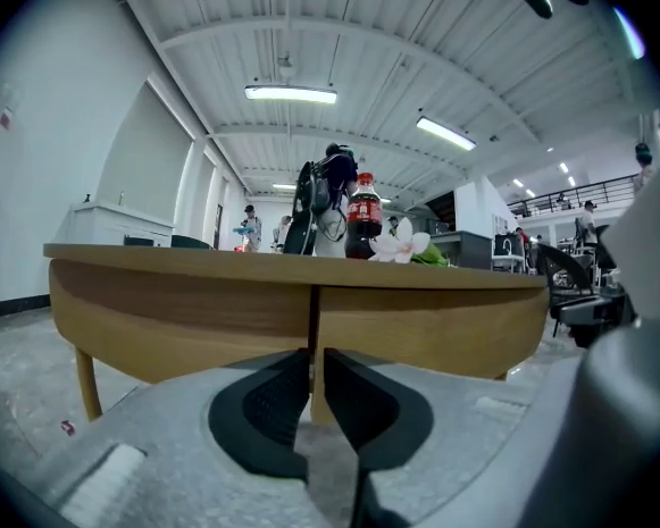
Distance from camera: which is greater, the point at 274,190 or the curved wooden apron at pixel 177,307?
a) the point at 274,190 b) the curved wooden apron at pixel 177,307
a)
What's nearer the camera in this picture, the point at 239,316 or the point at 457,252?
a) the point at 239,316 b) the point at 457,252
a)
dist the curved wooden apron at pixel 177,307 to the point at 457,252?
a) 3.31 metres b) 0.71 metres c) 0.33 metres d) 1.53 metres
d)
